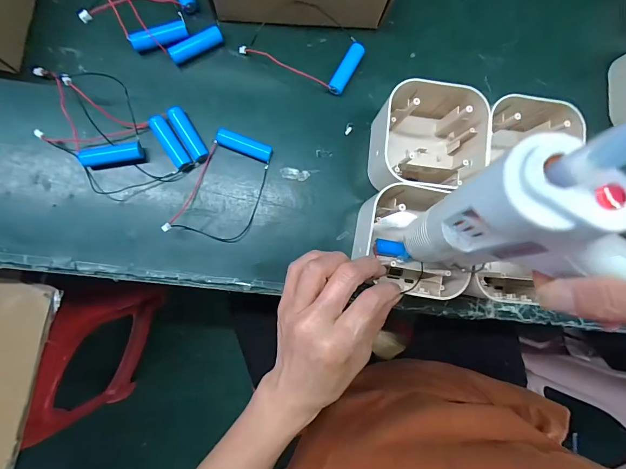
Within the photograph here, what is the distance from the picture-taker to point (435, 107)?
331mm

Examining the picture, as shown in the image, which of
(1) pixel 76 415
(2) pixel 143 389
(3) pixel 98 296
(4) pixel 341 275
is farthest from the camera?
(2) pixel 143 389

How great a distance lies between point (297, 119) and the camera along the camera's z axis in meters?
0.328

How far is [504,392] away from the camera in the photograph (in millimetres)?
419

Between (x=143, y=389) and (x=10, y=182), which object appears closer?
(x=10, y=182)

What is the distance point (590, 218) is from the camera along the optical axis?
0.127 metres

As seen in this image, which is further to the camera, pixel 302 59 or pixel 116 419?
pixel 116 419

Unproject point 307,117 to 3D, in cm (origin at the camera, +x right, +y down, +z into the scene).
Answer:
(-0.5, -11.2, 32.8)

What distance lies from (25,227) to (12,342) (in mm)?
228

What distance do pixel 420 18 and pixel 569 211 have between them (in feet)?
1.004

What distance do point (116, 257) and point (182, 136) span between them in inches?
4.83

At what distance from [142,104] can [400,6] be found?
0.885 ft

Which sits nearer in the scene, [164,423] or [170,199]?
[170,199]

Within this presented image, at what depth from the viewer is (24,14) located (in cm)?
29.4

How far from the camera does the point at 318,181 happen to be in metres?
0.332

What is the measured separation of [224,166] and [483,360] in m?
0.492

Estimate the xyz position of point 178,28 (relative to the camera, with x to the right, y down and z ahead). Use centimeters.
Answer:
(-12.0, -18.5, 30.7)

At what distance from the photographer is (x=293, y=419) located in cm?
26.3

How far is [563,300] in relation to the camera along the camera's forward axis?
16.5 cm

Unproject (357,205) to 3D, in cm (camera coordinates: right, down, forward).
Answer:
(4.3, -2.8, 33.6)

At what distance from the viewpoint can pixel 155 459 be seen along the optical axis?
0.995m

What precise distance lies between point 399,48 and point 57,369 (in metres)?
0.721

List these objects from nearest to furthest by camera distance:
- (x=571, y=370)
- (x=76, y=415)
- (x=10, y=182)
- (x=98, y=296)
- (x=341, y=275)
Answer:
(x=341, y=275), (x=10, y=182), (x=98, y=296), (x=76, y=415), (x=571, y=370)
